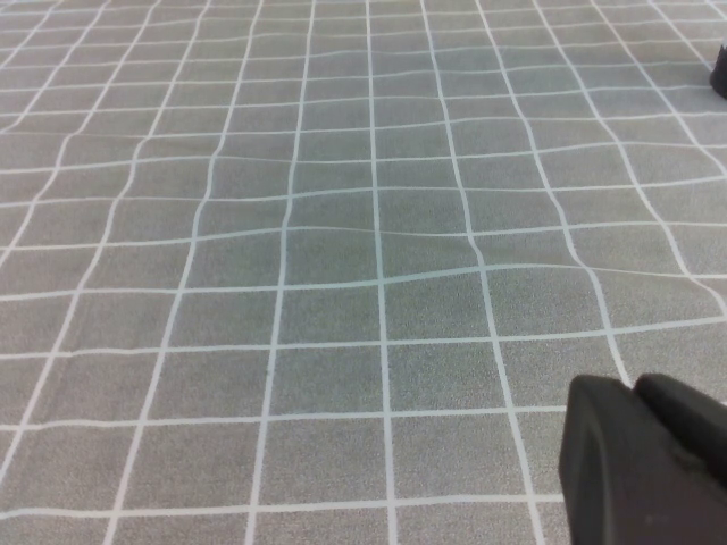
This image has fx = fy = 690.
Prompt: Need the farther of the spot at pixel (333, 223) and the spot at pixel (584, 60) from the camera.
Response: spot at pixel (584, 60)

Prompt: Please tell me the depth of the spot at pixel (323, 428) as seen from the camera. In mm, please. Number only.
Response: 270

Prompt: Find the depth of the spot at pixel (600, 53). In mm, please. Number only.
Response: 501

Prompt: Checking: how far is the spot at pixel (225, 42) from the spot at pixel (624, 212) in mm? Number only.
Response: 345

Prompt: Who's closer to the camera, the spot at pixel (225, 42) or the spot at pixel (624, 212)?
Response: spot at pixel (624, 212)

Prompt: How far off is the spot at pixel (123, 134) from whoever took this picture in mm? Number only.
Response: 451

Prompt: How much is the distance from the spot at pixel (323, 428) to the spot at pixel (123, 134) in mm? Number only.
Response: 275

